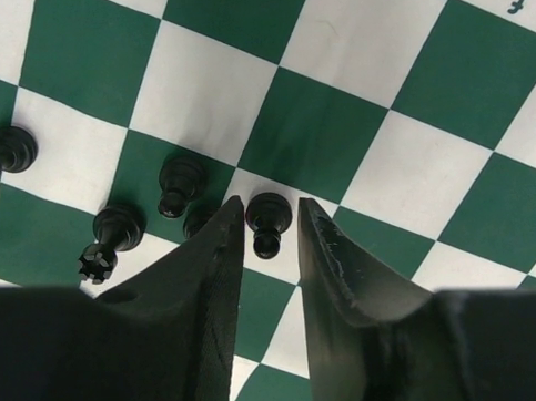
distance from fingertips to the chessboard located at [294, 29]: 2 inches
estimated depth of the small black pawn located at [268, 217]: 6 inches
